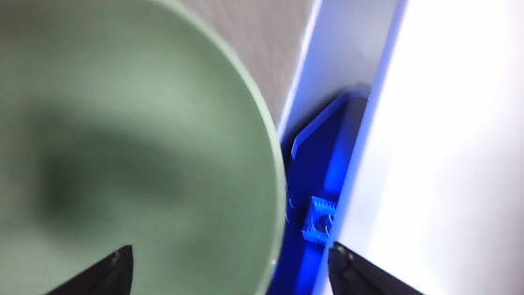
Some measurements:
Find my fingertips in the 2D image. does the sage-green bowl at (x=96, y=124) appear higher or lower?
Higher.
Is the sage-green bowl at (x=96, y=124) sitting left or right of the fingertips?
Left.
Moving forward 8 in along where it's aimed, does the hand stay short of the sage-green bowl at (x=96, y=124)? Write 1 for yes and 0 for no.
0
